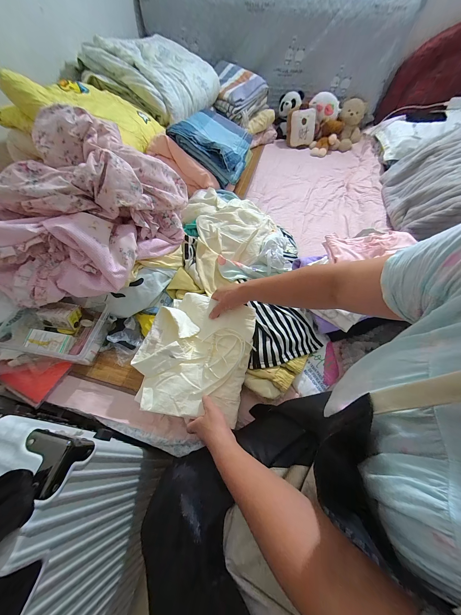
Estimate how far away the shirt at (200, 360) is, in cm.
51.4
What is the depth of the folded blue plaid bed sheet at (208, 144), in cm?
86.5
